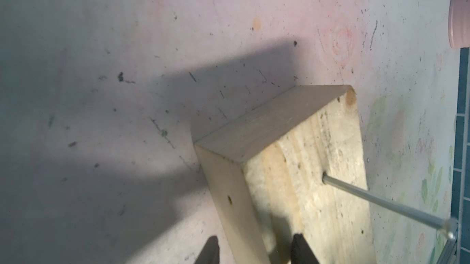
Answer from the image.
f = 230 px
**How far should you strafe to line up with the wooden block at (309, 174)?**
2.3 centimeters right

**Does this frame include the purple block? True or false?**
false

